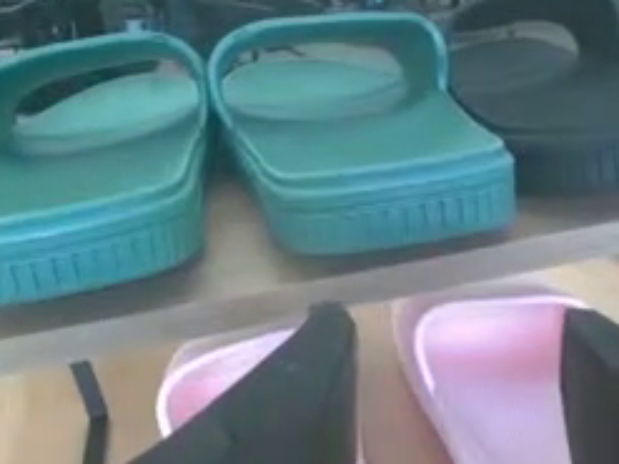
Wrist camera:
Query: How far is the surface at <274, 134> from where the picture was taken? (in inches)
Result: About 12.8in.
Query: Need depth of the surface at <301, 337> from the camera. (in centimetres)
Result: Around 9.8cm.
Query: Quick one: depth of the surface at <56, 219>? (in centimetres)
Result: The depth is 23.8cm.
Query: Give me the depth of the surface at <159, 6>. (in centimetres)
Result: Looks like 57.4cm.
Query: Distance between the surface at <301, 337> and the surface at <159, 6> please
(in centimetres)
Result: Around 51.4cm.
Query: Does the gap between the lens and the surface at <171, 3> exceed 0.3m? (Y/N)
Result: Y
